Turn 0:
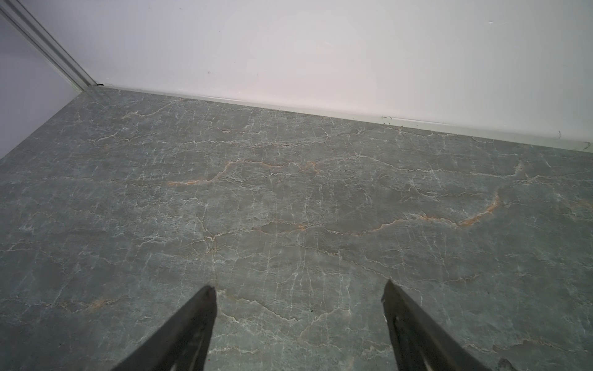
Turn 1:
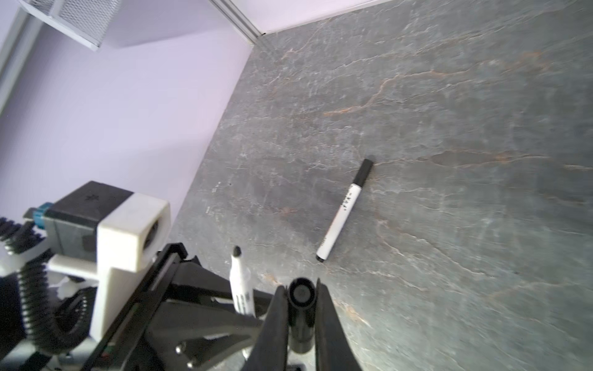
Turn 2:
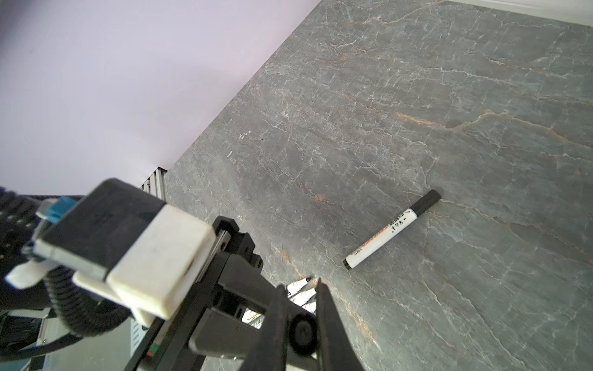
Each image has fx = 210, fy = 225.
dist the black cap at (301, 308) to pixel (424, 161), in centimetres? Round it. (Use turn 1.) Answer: 22 cm or so.
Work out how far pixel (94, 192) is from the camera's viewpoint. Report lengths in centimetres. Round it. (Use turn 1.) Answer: About 12 cm.
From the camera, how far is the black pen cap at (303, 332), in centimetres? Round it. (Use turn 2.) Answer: The depth is 7 cm.
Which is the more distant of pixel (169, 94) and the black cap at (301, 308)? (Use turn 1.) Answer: I'd go with pixel (169, 94).
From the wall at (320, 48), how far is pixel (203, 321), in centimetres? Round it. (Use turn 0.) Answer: That's roughly 35 cm.
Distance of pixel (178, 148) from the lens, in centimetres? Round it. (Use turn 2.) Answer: 62 cm from the camera.
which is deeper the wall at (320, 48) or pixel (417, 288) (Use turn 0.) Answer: The wall at (320, 48) lies farther out.
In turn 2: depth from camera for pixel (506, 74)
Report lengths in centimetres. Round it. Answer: About 26 cm.
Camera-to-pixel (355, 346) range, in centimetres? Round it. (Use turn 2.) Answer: Around 24 cm.
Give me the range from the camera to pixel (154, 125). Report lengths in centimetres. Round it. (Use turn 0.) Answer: Approximately 42 cm.
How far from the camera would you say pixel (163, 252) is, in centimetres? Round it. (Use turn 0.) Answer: Around 28 cm.
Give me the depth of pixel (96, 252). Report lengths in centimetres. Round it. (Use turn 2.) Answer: About 7 cm.
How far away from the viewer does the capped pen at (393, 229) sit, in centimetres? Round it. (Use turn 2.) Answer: It's roughly 25 cm from the lens.
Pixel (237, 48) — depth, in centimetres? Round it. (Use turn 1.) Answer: Somewhere near 64 cm.
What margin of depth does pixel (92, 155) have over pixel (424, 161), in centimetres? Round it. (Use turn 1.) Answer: About 27 cm.
